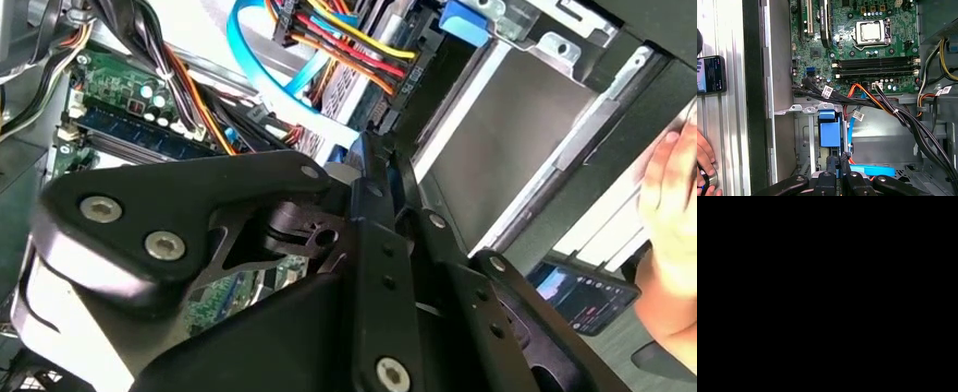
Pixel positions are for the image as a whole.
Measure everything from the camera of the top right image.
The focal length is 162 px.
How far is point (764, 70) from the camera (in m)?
0.168
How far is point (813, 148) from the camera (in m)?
0.181
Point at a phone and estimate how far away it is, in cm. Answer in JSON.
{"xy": [709, 74], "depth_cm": 34.1}
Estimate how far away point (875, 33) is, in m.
0.305
